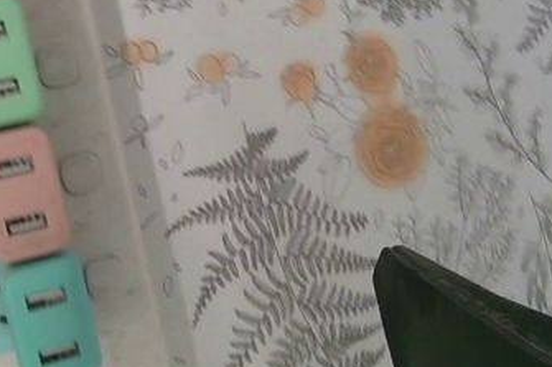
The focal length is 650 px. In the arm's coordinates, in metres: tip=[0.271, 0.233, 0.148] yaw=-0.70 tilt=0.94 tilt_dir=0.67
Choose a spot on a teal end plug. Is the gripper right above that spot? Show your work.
Teal end plug: pixel (48, 323)
Going straight down, the gripper lands at: (106, 235)
Offset right in the picture ≈ -0.025 m
Offset up in the picture ≈ -0.025 m
Picture right, in the arm's axes = (cos(yaw), sin(yaw)) = (cos(-0.70), sin(-0.70)) = (0.765, -0.644)
Picture up, in the arm's axes = (-sin(yaw), cos(yaw)) = (0.644, 0.765)
Move = offset right × picture right + offset up × picture up = -0.025 × (0.765, -0.644) + (-0.025) × (0.644, 0.765) = (-0.035, -0.003) m
Target = tip + move = (0.271, 0.233) + (-0.035, -0.003) = (0.236, 0.230) m
Length of the move = √((-0.035)² + (-0.003)²) = 0.035 m
Lined up (within 0.02 m)? 0.035 ≥ 0.02, so no
